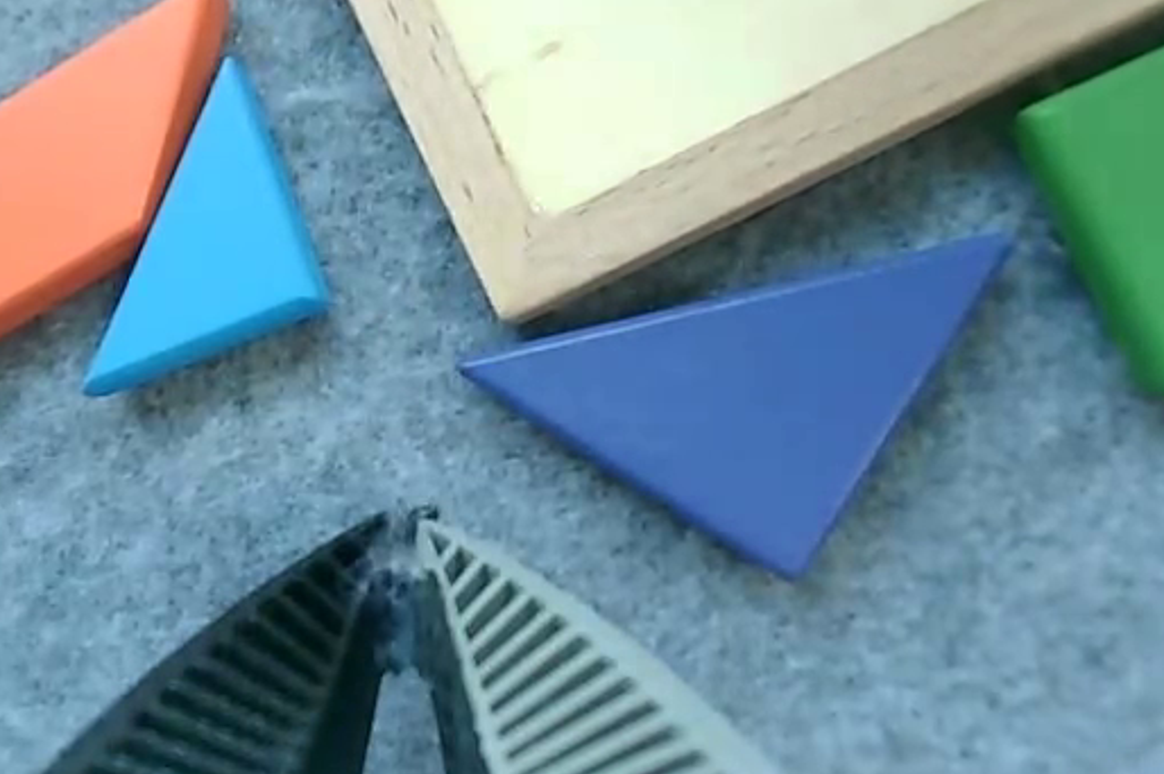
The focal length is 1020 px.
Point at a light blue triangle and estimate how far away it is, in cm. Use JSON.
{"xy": [204, 241], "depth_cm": 13.2}
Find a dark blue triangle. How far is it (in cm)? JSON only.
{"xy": [764, 388], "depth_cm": 11.9}
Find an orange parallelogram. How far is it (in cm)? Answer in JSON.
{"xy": [37, 195], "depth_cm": 13.6}
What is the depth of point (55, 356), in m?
0.14
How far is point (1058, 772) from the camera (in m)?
0.12
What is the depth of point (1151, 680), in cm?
11.9
